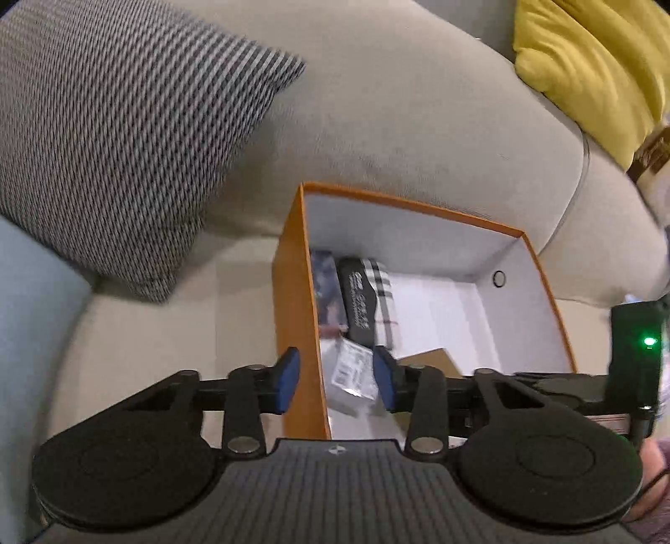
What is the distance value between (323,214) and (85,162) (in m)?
0.196

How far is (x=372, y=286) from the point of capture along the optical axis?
30.3 cm

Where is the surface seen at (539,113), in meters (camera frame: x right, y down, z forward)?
(0.241, -0.200, 0.287)

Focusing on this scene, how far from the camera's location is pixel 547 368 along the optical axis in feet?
0.886

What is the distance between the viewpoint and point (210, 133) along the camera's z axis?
18.1 cm

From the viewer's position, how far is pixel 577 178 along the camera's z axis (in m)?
0.348

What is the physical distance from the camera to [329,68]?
8.90 inches

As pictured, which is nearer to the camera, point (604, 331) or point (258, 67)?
point (258, 67)

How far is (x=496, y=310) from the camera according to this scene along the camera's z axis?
1.165 feet

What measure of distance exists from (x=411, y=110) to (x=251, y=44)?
160 mm

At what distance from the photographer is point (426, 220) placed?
0.926 feet

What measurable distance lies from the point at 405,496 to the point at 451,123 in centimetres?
31.9

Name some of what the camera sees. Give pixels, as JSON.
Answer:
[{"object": "yellow cushion", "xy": [586, 63]}]

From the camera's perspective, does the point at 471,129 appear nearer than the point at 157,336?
No

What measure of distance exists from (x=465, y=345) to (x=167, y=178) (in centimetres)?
33.5

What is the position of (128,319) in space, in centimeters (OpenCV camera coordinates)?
(-18.3, 3.7, 22.1)

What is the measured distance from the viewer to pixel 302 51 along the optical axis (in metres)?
0.212

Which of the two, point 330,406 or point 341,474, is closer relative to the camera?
point 341,474
